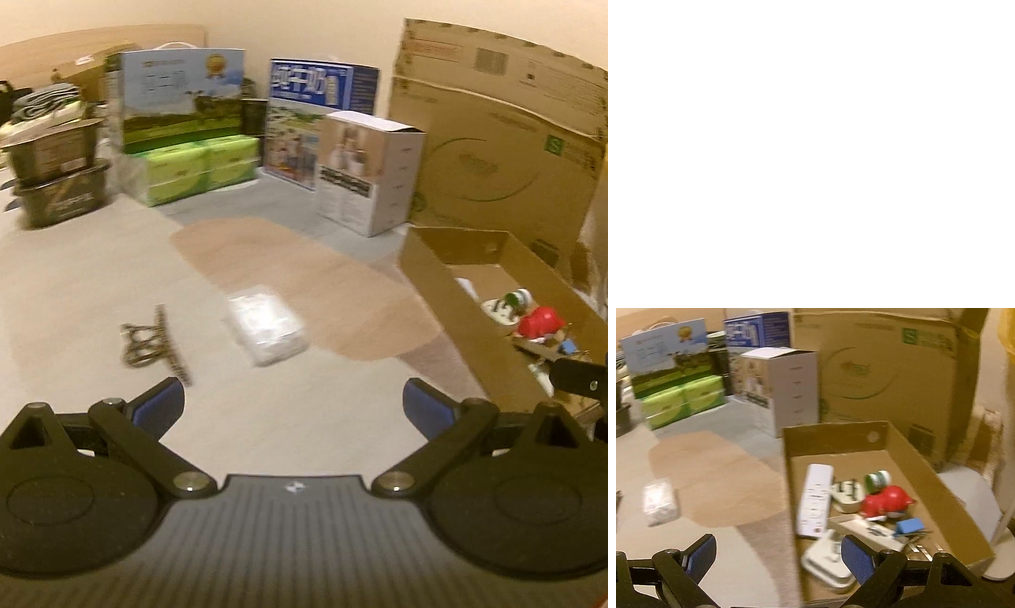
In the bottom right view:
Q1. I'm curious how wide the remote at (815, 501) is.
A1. About 43 millimeters

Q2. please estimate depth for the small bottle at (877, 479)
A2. About 363 millimeters

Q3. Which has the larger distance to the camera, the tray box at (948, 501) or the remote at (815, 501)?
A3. The remote

